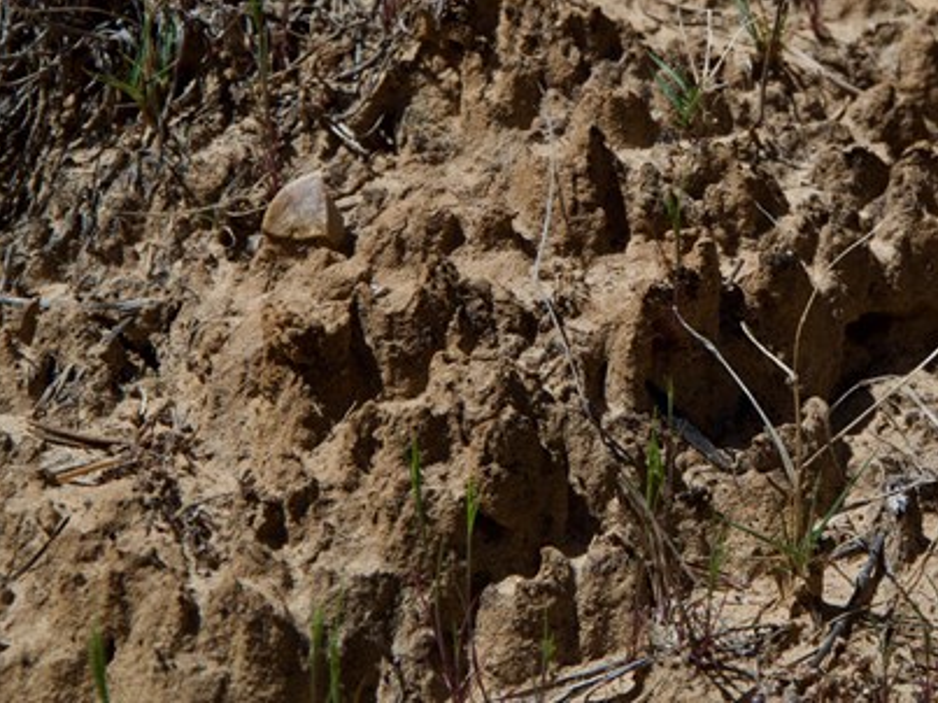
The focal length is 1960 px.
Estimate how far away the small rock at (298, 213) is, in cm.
324.0
